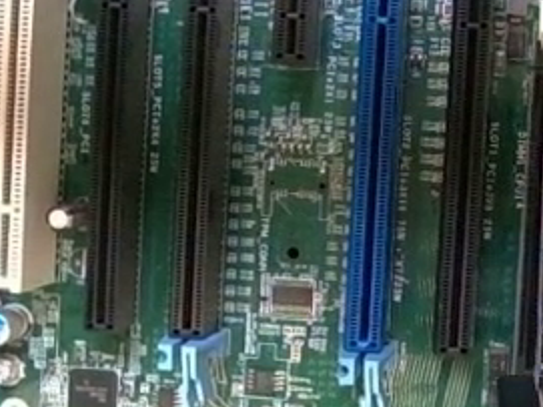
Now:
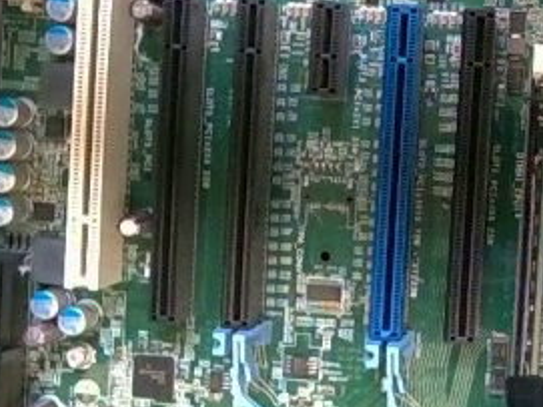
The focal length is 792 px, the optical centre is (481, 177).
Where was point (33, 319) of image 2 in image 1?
out of view
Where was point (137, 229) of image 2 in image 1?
[69, 221]
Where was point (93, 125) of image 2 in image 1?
[15, 97]
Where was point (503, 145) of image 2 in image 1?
[503, 122]
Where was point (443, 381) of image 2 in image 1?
[433, 400]
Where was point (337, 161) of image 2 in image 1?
[308, 141]
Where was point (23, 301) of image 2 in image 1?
out of view
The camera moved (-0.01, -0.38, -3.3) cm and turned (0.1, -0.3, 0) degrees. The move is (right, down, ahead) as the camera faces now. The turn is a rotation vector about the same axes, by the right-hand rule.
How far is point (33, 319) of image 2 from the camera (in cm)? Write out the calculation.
In image 1: out of view, so can't triangulate
Estimated depth: about 22.2 cm
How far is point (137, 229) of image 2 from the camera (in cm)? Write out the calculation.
In image 1: (69, 221)
Lens distortion: small
Without the rotation = (69, 221) rotated by (-0.1, 0.3, 0) degrees = (74, 222)
Shift in x = 74 - 137 = -63 px
Pixels from centre = 74 - 481 = -407 px
Depth = (focal length * move right - pixels from centre * move ahead) / shift = (792 * (-0.01) - (-407) * (-3.3)) / (-63) = (-7.92 - 1343.1) / (-63) = -1351.02 / (-63) = 21.4 cm
